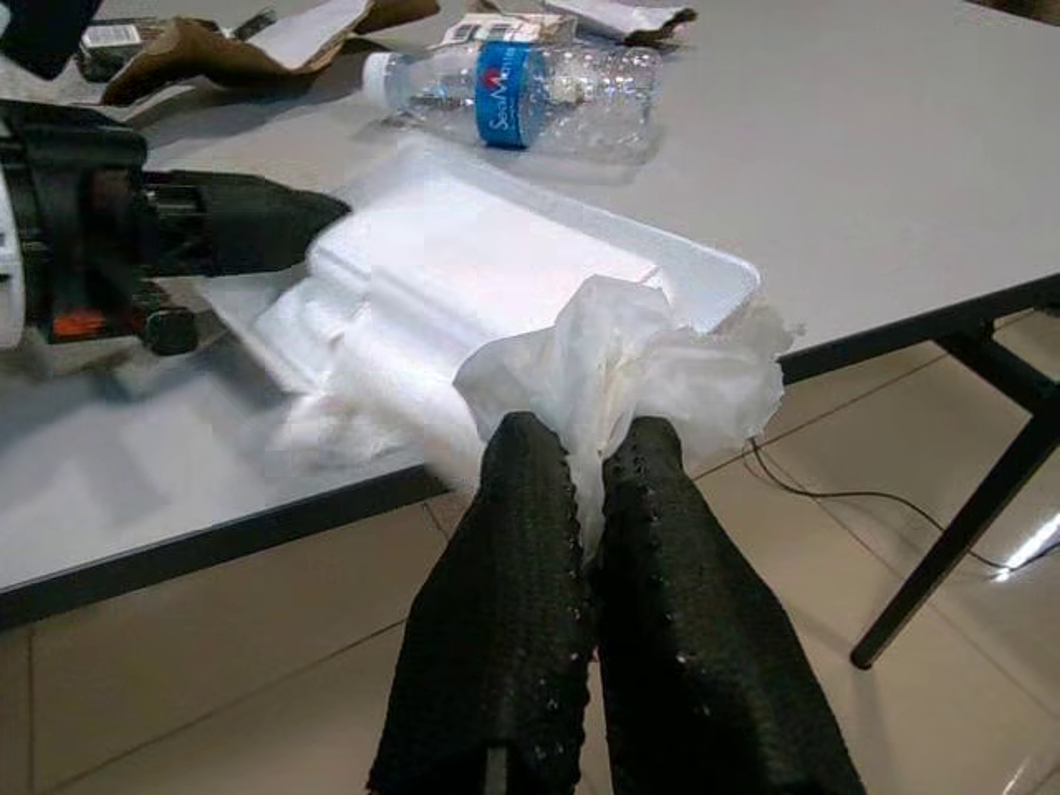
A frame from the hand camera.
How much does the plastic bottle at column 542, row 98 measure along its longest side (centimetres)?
15.3

